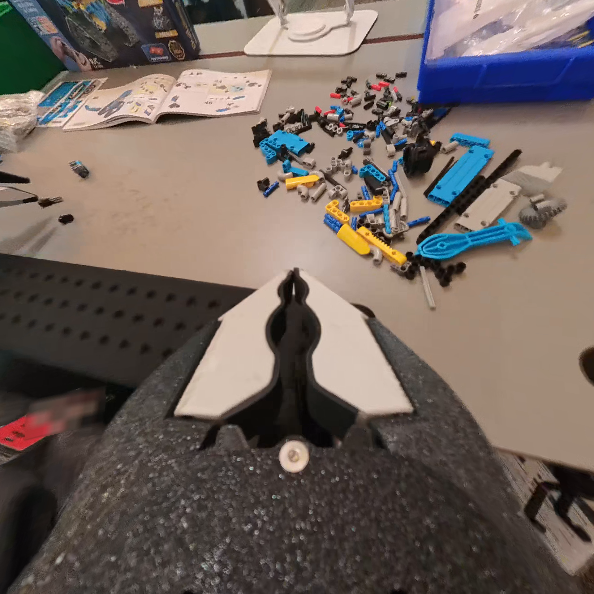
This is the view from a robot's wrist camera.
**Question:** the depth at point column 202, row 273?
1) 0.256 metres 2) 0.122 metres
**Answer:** 1

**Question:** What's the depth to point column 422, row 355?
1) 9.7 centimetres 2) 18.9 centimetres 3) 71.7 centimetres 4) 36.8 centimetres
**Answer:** 2

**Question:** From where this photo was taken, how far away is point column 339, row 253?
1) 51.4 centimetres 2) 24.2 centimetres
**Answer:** 2

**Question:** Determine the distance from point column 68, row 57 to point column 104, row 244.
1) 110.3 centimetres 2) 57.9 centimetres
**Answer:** 2

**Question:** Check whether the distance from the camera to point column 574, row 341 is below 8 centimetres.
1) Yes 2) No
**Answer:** 2

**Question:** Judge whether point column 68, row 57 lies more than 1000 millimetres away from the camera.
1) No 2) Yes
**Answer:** 1

